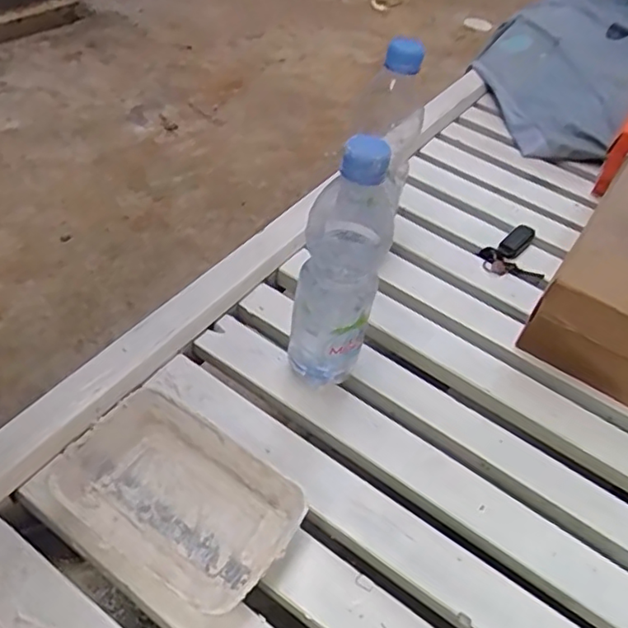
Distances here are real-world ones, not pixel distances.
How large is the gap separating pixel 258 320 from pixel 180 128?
106.6cm

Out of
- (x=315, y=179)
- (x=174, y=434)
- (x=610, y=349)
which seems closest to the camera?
(x=174, y=434)

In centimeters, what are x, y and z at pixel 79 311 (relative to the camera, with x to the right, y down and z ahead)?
(-43.5, -0.5, 113.0)

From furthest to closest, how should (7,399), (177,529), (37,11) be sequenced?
(37,11)
(7,399)
(177,529)

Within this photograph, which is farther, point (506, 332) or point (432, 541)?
point (506, 332)

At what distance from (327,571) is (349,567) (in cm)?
1.8

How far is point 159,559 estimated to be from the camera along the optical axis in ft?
1.47

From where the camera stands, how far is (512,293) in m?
0.70

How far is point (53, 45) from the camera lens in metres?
1.74

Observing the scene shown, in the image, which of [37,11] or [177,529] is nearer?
[177,529]

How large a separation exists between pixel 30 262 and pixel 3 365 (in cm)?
24.2

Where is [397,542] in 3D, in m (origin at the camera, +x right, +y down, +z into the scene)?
(0.067, 0.182, 0.485)

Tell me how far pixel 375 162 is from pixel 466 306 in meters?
0.33

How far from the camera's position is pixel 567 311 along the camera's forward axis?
22.37 inches

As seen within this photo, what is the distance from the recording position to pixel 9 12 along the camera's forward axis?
187.1cm

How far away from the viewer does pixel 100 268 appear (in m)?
1.19

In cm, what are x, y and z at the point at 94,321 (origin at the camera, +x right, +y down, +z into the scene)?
(-40.4, 1.3, 112.2)

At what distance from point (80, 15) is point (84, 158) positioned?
0.86m

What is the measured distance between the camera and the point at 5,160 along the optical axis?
1375 millimetres

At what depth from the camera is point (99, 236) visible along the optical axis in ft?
4.07

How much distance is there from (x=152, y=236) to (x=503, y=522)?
3.074 feet

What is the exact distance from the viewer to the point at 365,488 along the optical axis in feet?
1.68

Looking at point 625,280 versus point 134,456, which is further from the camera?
point 625,280
